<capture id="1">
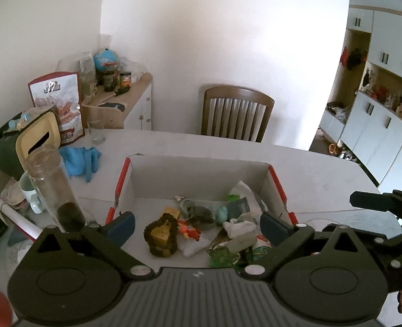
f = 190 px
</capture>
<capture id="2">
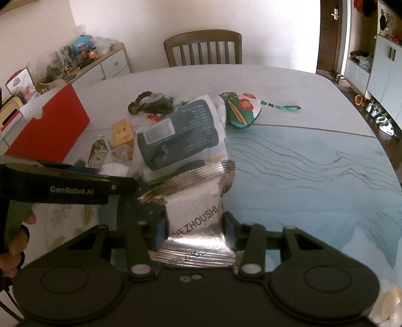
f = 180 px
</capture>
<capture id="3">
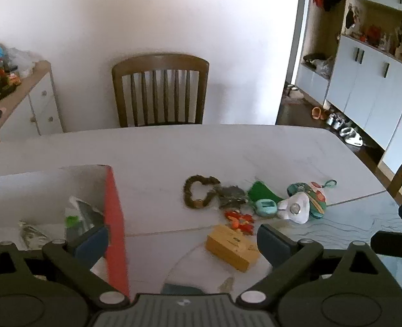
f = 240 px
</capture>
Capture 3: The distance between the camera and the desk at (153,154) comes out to 49.0 cm.
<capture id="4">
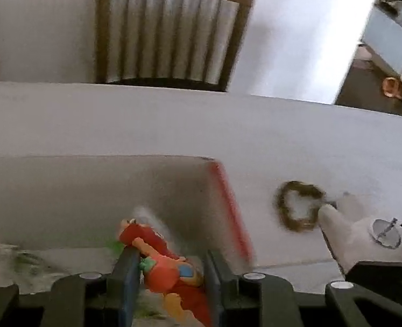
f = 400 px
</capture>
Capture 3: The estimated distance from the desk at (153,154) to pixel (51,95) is 84.2 cm.
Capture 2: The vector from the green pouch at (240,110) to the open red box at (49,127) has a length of 32.6 cm.
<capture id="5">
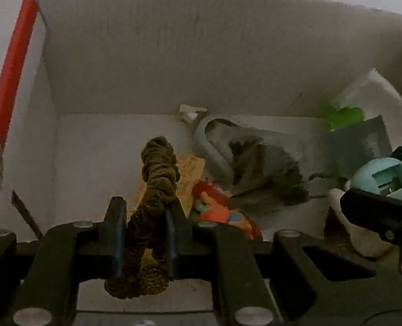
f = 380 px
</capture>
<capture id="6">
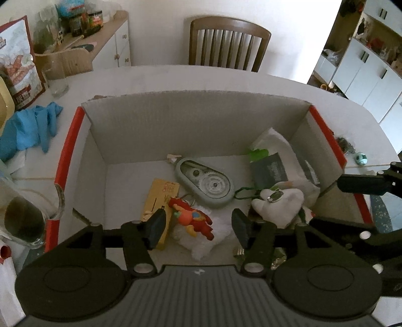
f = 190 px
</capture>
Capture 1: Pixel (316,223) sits 39.3 cm from the camera.
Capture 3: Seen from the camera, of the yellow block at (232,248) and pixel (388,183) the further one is pixel (388,183).
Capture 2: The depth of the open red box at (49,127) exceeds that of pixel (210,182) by 10.9 cm.
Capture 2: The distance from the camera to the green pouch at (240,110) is 24.6 cm.
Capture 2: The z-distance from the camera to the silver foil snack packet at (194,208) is 13.2 cm.
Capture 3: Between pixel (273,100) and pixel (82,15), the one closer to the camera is pixel (82,15).
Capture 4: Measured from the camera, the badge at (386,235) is 17.7 cm away.
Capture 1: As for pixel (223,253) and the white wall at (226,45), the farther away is the white wall at (226,45).
